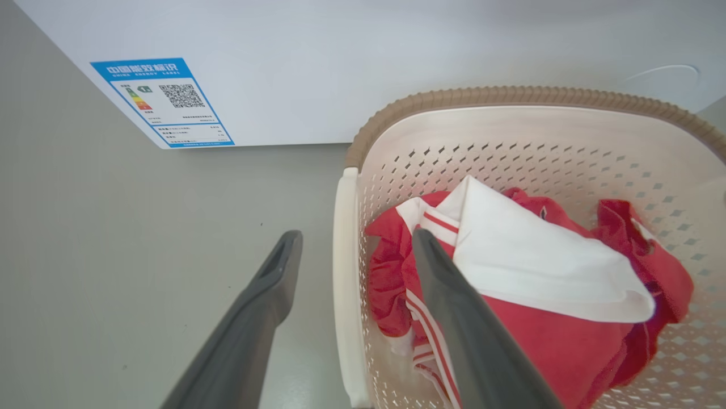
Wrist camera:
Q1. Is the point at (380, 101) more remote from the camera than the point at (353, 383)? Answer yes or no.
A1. Yes.

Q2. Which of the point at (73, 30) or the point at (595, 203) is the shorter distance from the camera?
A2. Looks like the point at (73, 30).

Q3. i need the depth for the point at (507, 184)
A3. It's roughly 10.0 in from the lens.

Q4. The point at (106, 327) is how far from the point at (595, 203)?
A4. Roughly 19.3 in.

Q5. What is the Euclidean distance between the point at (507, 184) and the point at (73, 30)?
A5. ~13.8 in

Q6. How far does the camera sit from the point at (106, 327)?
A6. Its depth is about 10.2 in.

